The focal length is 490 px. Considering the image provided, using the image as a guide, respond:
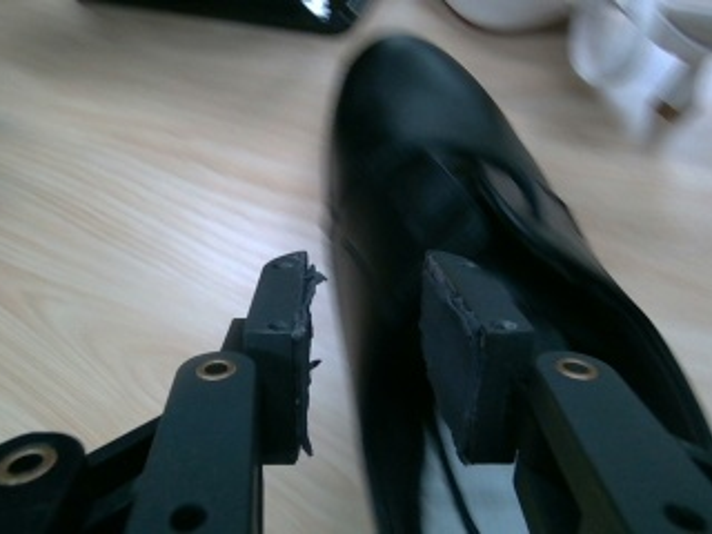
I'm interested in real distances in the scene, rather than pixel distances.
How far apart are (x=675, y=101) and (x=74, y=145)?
345mm

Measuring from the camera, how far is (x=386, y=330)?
0.116m

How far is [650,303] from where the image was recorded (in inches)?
8.22

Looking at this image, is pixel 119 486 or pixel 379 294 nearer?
pixel 119 486

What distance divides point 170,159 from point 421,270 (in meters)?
0.231

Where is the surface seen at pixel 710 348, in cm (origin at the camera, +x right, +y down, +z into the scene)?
(13.9, 3.2, 19.8)

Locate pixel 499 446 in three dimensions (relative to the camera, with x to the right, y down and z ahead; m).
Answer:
(0.023, 0.029, 0.078)

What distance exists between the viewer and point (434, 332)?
0.303ft

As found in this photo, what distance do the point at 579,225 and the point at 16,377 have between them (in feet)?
0.931

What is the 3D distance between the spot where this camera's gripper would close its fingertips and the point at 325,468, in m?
0.111

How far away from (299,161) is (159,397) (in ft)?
0.475

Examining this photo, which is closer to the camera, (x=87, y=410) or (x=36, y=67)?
(x=87, y=410)

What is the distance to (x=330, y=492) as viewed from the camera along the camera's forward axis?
0.620 ft

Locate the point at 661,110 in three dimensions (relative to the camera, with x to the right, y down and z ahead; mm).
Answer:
(152, -78, 248)

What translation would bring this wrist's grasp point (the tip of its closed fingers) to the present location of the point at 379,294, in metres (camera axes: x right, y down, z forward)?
(0.004, 0.001, 0.013)

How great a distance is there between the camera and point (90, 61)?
1.152 ft

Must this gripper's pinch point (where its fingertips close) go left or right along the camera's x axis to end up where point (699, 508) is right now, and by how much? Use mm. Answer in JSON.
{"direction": "right", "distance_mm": 32}

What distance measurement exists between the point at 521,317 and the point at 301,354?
0.115 ft

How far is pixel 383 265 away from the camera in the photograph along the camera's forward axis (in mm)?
136

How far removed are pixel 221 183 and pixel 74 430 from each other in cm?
14.6

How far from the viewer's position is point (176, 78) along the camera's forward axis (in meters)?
0.325

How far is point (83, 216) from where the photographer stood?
27.7 centimetres

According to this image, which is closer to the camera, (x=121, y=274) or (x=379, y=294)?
(x=379, y=294)

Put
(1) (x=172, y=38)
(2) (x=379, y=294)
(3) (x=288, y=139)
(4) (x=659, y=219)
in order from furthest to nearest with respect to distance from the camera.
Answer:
(1) (x=172, y=38) → (3) (x=288, y=139) → (4) (x=659, y=219) → (2) (x=379, y=294)

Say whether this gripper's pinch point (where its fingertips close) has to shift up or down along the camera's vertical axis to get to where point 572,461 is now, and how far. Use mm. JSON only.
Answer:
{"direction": "down", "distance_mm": 17}

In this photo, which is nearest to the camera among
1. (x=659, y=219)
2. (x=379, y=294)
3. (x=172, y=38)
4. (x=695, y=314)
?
(x=379, y=294)

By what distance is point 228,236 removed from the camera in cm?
25.5
